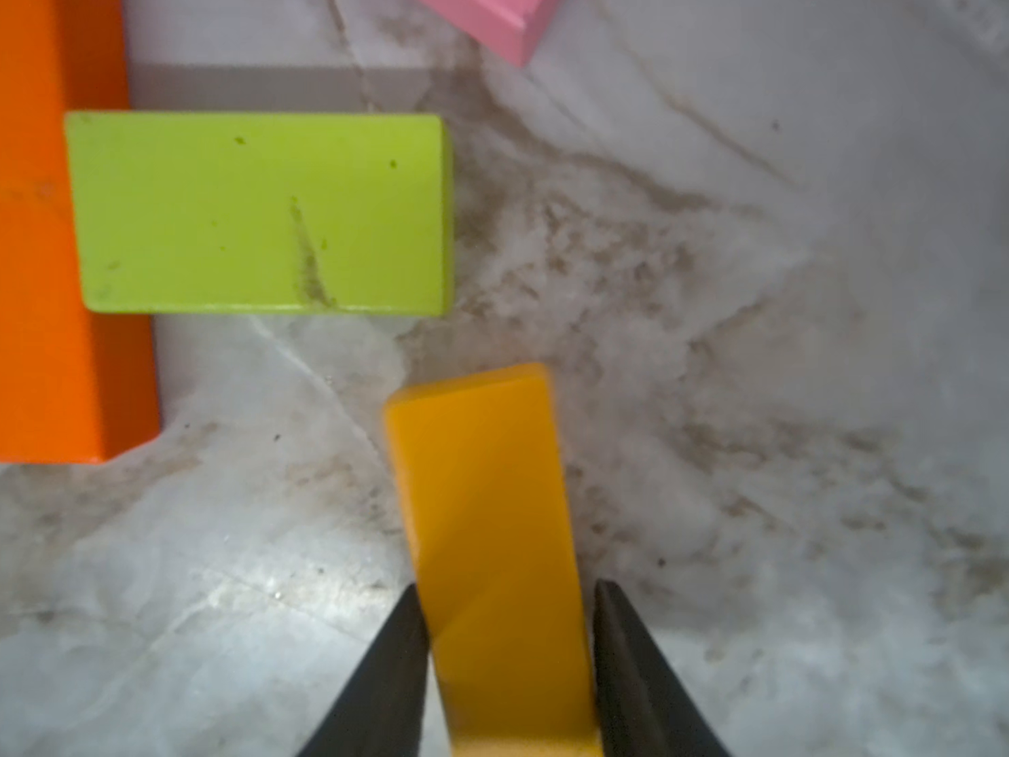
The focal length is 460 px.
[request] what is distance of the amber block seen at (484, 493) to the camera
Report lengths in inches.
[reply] It's 3 in away.
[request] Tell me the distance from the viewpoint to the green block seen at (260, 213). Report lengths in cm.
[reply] Close to 7 cm.
